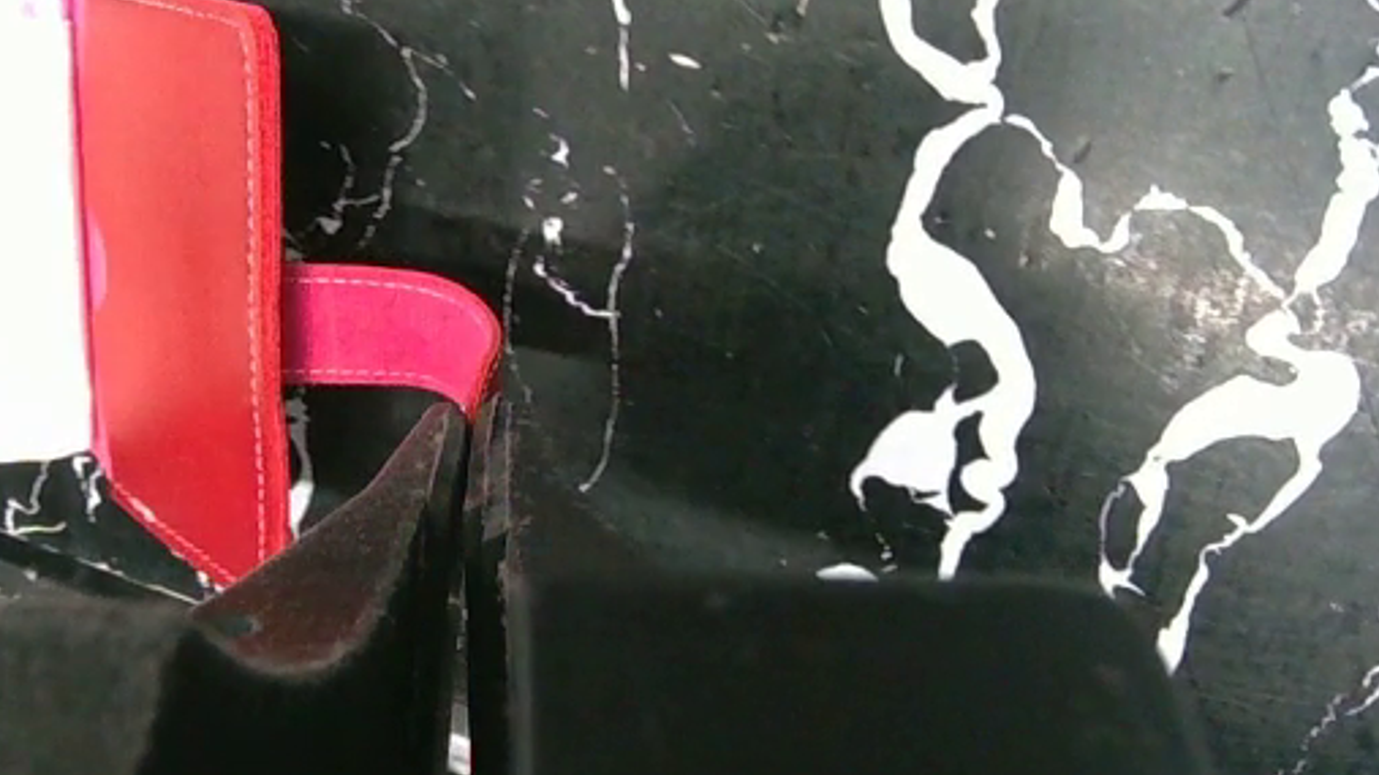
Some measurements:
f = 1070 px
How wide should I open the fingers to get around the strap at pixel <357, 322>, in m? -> 0.019
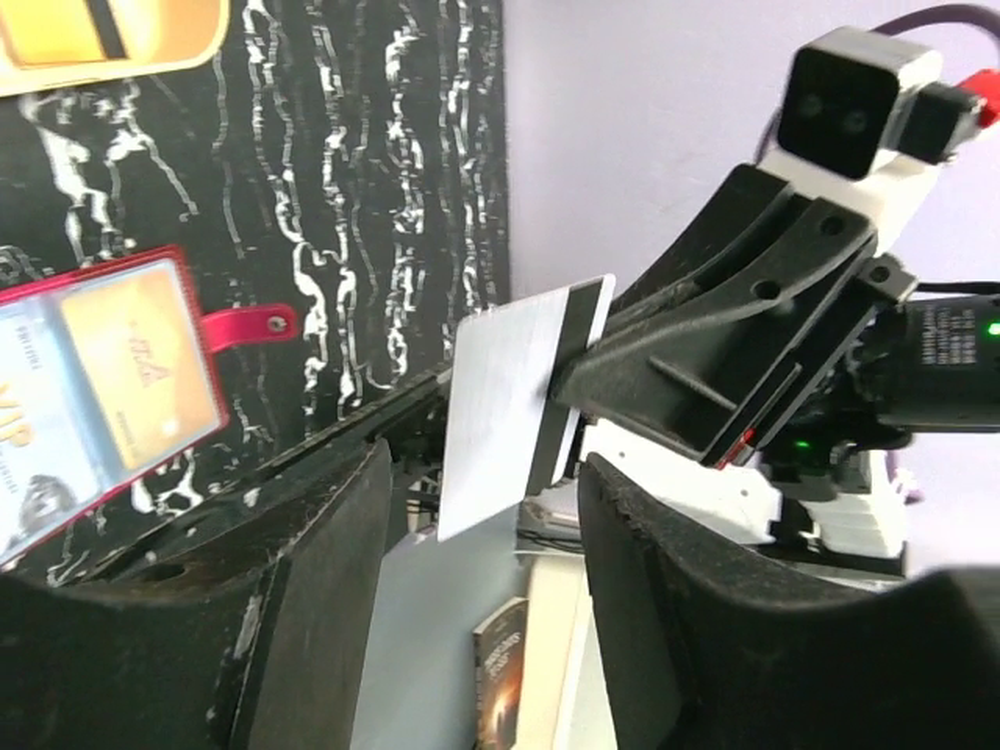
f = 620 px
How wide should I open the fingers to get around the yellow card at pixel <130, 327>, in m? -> 0.056
